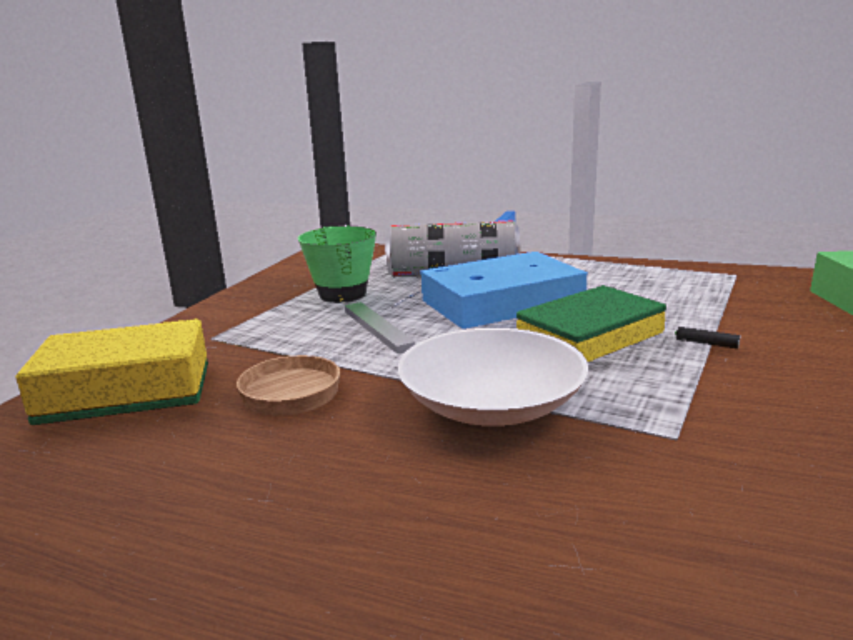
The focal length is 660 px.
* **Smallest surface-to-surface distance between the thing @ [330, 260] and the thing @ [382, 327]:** 2.2 cm
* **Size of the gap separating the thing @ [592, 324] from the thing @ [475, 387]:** 2.0 cm
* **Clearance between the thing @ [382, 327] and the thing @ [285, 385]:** 5.5 cm
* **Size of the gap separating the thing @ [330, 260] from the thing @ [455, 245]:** 2.3 cm
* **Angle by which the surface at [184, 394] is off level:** 89 degrees
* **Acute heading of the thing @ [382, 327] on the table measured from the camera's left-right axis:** 62 degrees
